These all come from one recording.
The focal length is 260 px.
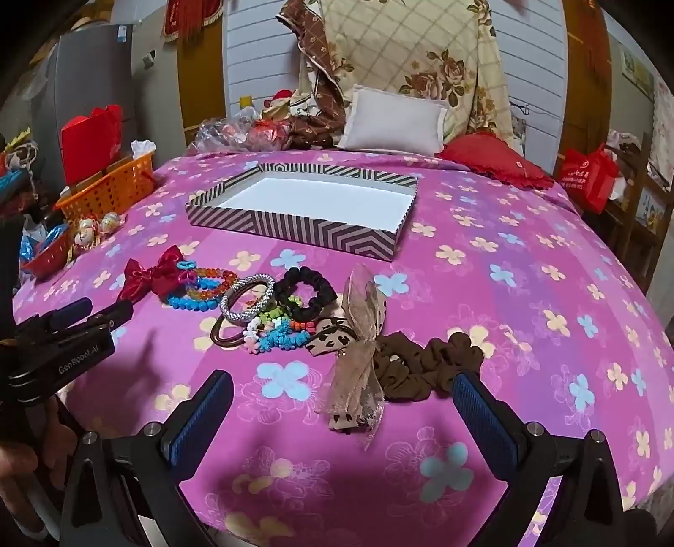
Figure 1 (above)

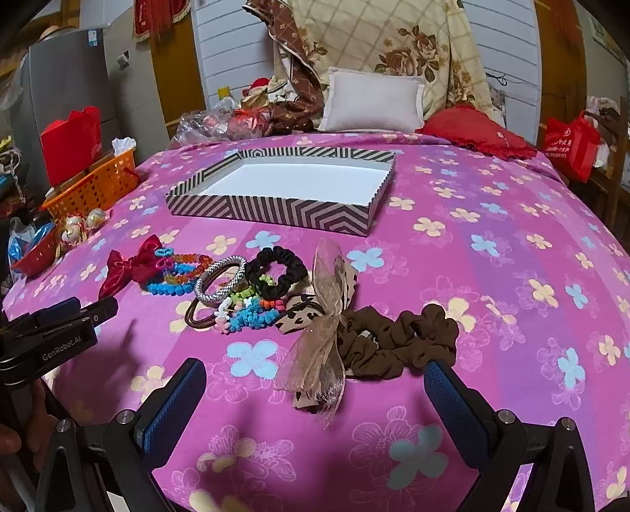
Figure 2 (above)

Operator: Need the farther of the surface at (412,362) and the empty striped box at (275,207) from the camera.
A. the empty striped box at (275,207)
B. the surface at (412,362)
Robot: A. the empty striped box at (275,207)
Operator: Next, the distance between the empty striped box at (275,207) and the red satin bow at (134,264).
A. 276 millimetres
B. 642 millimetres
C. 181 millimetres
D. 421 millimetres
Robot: C. 181 millimetres
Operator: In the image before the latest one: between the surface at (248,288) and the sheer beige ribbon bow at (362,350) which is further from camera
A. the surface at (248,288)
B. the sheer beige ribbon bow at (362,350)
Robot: A. the surface at (248,288)
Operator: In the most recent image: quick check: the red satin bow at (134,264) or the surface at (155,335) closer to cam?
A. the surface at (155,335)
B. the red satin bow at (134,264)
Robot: A. the surface at (155,335)
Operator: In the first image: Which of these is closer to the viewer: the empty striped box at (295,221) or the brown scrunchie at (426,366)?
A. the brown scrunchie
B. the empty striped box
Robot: A. the brown scrunchie
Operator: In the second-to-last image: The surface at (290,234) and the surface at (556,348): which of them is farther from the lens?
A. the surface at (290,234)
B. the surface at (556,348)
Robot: A. the surface at (290,234)
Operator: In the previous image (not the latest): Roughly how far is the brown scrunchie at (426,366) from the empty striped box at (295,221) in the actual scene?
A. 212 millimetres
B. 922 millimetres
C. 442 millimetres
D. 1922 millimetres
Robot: A. 212 millimetres
